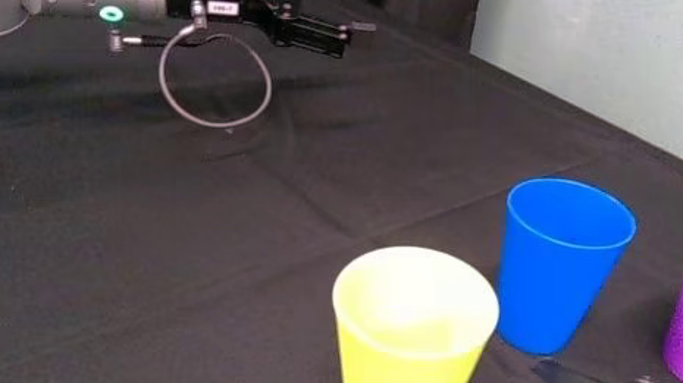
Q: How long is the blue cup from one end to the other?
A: About 9.4cm.
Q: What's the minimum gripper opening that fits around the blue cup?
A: About 5.2cm.
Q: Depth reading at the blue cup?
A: About 27.9cm.
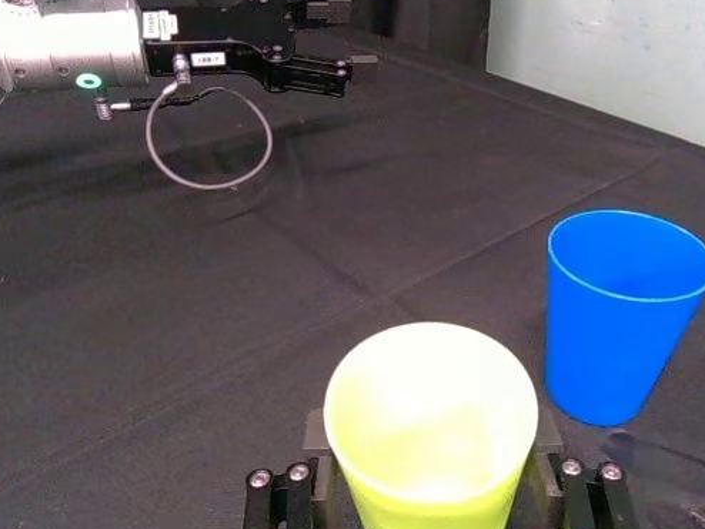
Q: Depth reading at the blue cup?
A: About 25.8cm.
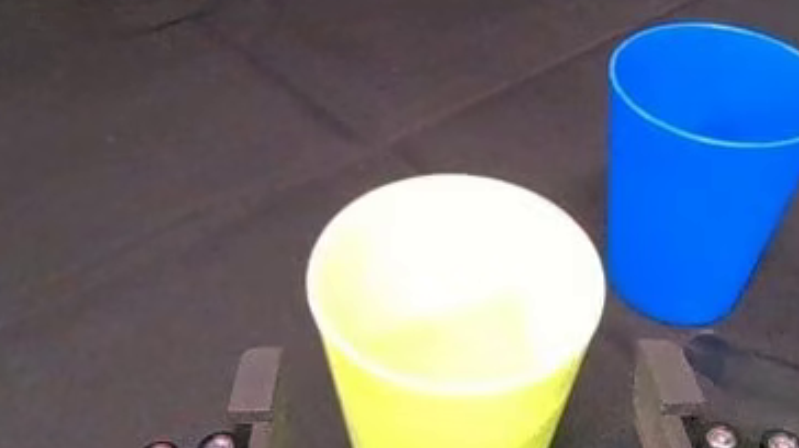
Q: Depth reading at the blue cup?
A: About 28.4cm.
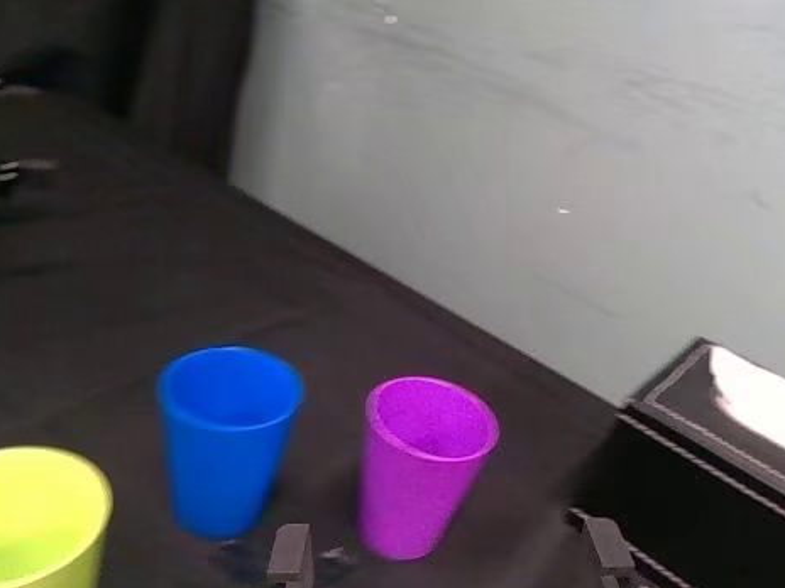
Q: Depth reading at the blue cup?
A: About 34.9cm.
